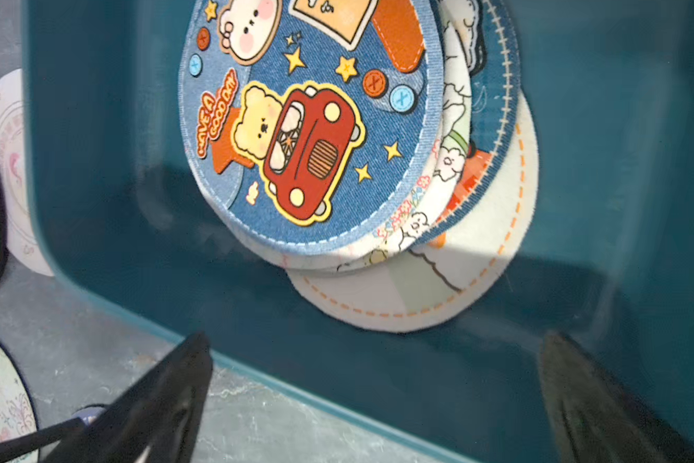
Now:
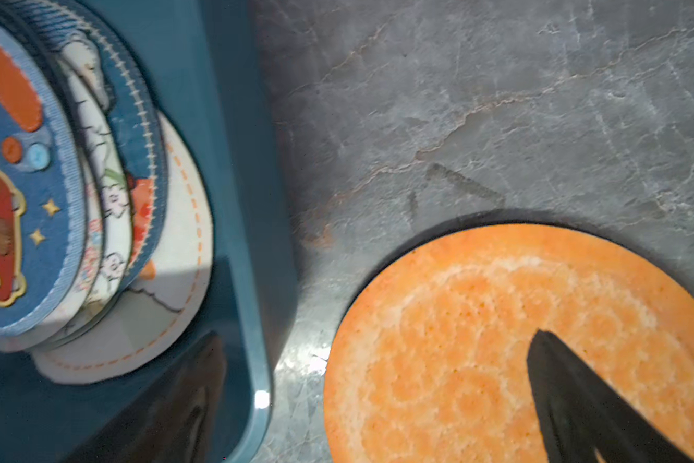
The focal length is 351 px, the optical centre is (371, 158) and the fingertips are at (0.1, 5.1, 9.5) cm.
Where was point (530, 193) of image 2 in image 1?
out of view
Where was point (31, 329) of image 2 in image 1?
[316, 255]
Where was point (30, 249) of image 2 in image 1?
[350, 182]
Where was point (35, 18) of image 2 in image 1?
out of view
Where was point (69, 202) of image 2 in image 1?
[414, 152]
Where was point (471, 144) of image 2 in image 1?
out of view
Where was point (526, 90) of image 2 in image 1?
out of view
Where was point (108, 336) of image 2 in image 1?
[377, 287]
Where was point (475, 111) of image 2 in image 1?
out of view
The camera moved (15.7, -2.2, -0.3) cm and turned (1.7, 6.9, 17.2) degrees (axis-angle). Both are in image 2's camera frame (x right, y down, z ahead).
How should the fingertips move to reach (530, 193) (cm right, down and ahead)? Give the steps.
Match in image 1: out of view, so can't triangulate
Depth by eye ~ 17.1 cm
Right of the camera = (x - centre x) * depth / focal length = (530 - 371) * 17.1 / 351 = 7.7 cm
Down from the camera = (y - centre y) * depth / focal length = (193 - 158) * 17.1 / 351 = 1.7 cm
Offset = (right, down, depth) - fingertips = (7.7, 1.7, 17.1) - (0.1, 5.1, 9.5) = (7.6, -3.4, 7.6) cm
Between the fingers? no
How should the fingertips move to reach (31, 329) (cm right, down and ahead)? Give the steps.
Match in image 1: (316, 255)
Lens distortion: small
With the camera's turn undone = (316, 255) rotated by (-1.7, -6.9, -17.2) degrees = (306, 287)
Disparity in x = 306 - 31 = 275 px
Pixels from centre = 306 - 371 = -65 px
Depth = (focal length * move right - pixels from centre * move ahead) / disparity = (351 * 15.7 - (-65) * (-0.3)) / 275 = (5510.7 - 19.5) / 275 = 5491.2 / 275 = 20.0 cm
Right of the camera ~ -19.5 cm
Down from the camera ~ 9.1 cm
Offset = (right, down, depth) - fingertips = (-19.5, 9.1, 20.0) - (0.1, 5.1, 9.5) = (-19.6, 4.0, 10.5) cm
Between the fingers? no
